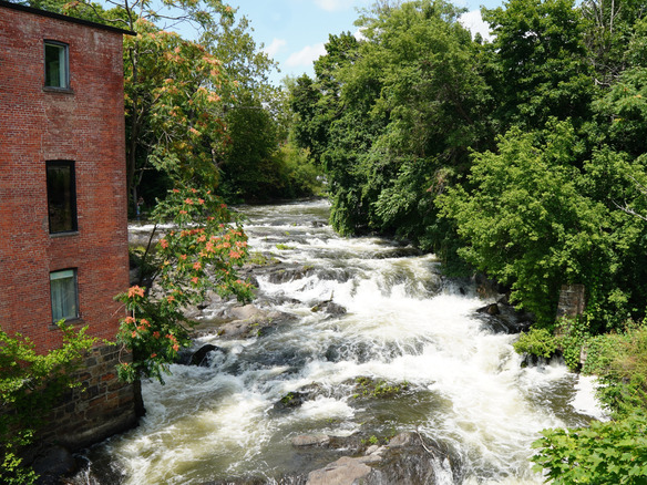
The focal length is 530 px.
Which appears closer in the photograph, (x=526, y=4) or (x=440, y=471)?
(x=440, y=471)

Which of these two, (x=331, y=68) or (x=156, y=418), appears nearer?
(x=156, y=418)

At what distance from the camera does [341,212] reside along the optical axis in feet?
117

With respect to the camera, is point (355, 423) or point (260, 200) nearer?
point (355, 423)

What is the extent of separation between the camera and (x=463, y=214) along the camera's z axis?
18294 millimetres

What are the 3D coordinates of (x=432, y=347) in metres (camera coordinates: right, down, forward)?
(3.78, 3.62, 18.08)

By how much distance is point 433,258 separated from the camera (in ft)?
91.9

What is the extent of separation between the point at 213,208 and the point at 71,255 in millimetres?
3529

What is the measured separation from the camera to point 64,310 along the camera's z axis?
41.2 ft

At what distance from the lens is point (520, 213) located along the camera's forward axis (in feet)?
53.4

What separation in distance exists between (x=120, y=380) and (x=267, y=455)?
4.14m

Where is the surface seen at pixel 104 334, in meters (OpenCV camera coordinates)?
(-5.25, 2.23, 13.19)

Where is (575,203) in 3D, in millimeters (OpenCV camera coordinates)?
(7864, -1228, 15992)

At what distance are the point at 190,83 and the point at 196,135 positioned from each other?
144 cm

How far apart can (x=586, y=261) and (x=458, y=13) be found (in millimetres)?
31270

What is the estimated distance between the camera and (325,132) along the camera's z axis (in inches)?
1554

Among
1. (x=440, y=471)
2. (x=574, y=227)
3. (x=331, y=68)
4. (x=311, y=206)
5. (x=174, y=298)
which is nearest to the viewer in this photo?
(x=440, y=471)

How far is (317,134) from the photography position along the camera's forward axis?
130 feet

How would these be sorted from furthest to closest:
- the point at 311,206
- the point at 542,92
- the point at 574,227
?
the point at 311,206
the point at 542,92
the point at 574,227

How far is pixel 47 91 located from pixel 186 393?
29.3 ft

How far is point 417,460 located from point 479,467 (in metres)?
1.39

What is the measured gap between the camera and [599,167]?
16.4 m

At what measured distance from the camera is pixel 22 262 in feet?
38.2
